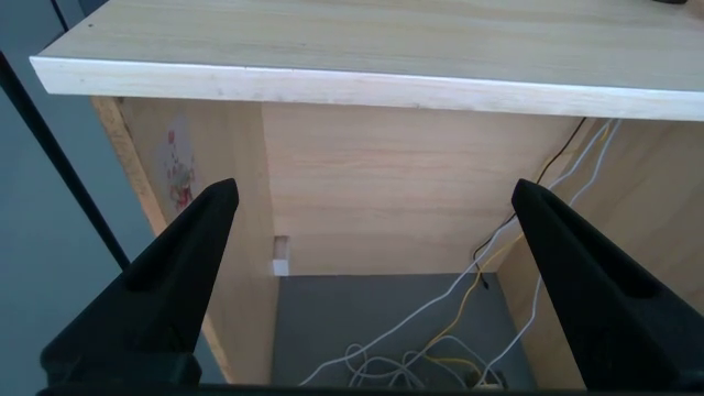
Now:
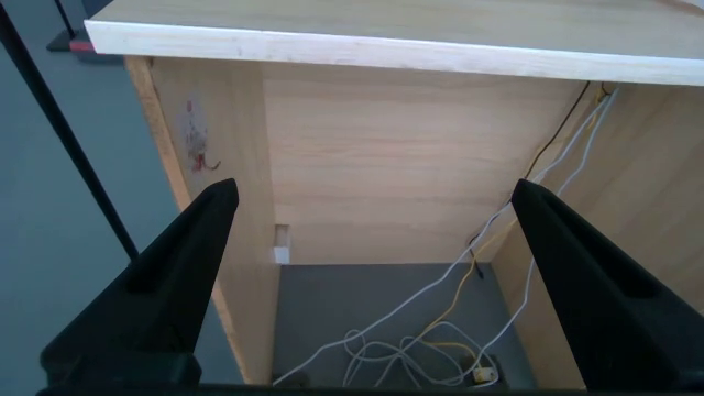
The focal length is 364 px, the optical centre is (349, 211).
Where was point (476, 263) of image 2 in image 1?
[482, 274]
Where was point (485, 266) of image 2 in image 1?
[490, 277]
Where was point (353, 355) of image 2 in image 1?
[354, 372]
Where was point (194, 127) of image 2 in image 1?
[177, 159]
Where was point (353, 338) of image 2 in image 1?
[355, 354]
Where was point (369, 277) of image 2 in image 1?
[370, 289]
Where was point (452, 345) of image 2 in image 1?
[457, 361]
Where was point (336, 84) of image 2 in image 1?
hidden
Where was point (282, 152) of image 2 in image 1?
[280, 164]
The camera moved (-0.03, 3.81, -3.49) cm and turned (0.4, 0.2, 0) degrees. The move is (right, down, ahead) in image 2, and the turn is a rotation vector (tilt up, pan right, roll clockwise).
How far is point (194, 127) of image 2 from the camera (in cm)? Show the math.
Match in image 1: (177, 159)
Lens distortion: small
With the camera's turn undone = (177, 159) rotated by (-0.4, -0.2, 0) degrees = (176, 162)
Parallax in y = 162 - 127 = 35 px
Pixels from centre = 162 - 211 = -49 px
Depth = (focal length · move down - pixels from centre · move ahead) / parallax = (364 · 3.81 - (-49) · (-3.49)) / 35 = (1386.84 - 171.01) / 35 = 1215.83 / 35 = 34.7 cm
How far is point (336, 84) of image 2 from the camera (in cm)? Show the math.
Match in image 1: hidden, so can't triangulate
Depth by eye ≈ 74.4 cm
